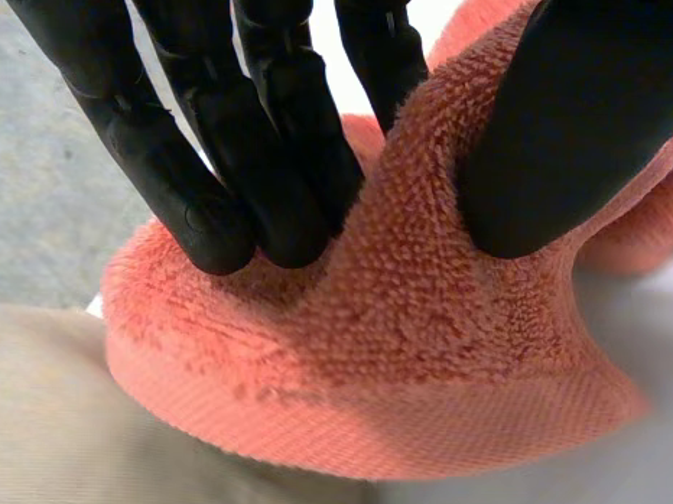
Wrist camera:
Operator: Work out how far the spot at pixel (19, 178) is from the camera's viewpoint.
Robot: 0.564 m
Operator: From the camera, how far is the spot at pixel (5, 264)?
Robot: 0.569 m
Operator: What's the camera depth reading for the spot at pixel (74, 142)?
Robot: 0.582 m
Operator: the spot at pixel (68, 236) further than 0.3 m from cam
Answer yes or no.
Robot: Yes
